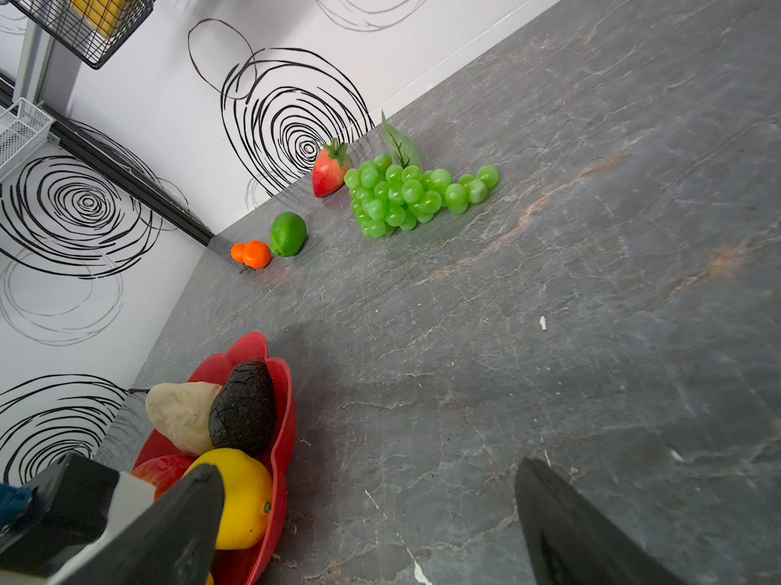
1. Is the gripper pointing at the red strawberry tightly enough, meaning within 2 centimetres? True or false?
False.
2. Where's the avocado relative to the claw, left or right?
Left.
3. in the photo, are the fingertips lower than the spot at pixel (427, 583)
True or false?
False.
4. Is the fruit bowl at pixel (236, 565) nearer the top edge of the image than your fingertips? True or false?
False.
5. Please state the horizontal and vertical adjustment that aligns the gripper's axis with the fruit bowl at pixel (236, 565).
9.5 centimetres to the left and 19.2 centimetres down should do it.
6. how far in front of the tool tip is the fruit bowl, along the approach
Roughly 7.0 centimetres.
